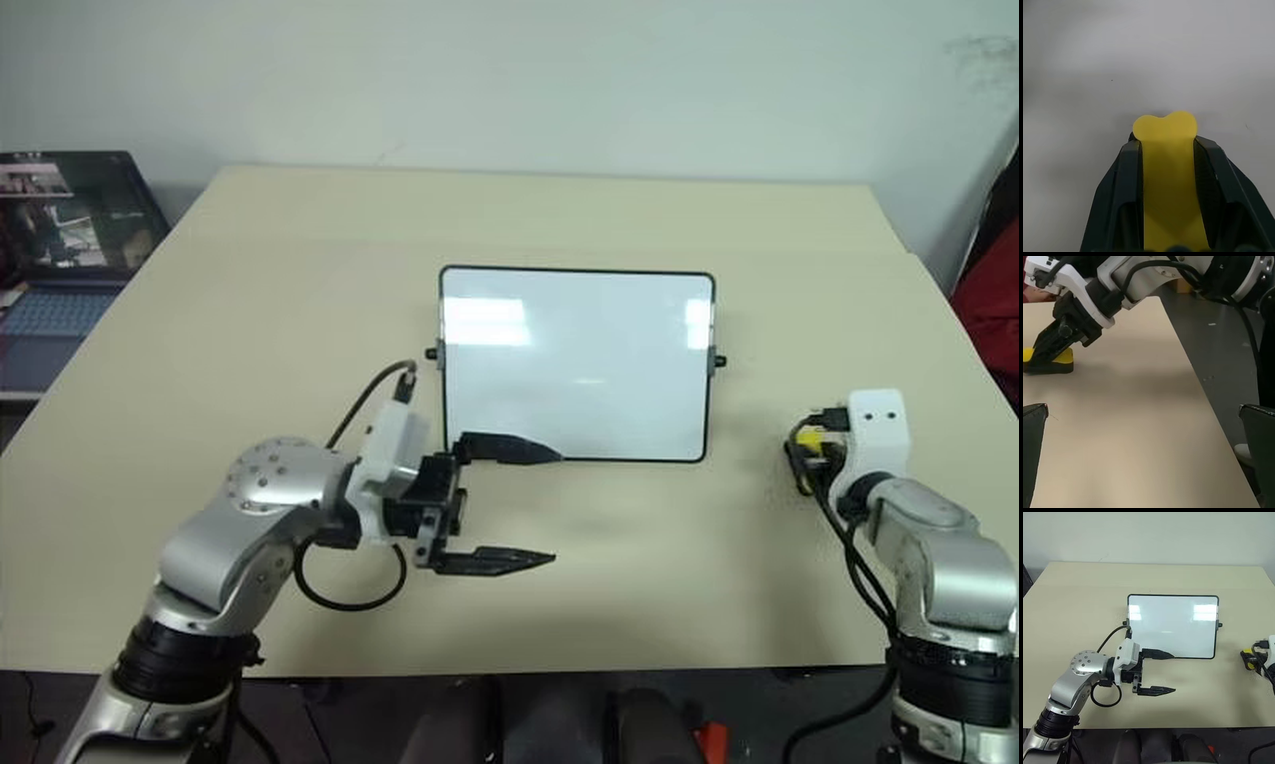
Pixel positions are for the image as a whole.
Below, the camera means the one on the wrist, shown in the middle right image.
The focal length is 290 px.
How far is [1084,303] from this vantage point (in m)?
0.32

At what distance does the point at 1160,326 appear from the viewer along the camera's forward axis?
51.5 centimetres

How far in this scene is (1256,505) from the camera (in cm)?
24.5

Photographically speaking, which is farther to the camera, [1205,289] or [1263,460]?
[1205,289]

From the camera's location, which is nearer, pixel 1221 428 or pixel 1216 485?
pixel 1216 485

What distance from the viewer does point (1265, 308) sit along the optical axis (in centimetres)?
32.1

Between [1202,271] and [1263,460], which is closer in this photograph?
[1263,460]

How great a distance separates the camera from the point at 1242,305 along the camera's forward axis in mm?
339

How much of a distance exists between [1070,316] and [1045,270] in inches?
2.22

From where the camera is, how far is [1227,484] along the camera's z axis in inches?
10.25

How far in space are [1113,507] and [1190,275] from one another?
24.4 cm

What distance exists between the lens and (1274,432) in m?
0.08

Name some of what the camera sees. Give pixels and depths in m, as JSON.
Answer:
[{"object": "eraser", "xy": [1064, 357], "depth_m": 0.383}]

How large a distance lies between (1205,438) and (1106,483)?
0.372 feet

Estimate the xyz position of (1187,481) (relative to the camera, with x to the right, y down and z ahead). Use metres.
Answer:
(0.034, 0.088, 0.261)

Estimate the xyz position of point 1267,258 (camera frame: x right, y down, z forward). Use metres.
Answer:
(0.120, -0.127, 0.311)

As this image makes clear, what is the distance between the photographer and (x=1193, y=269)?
0.31m

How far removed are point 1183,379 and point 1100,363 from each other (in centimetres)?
11.7
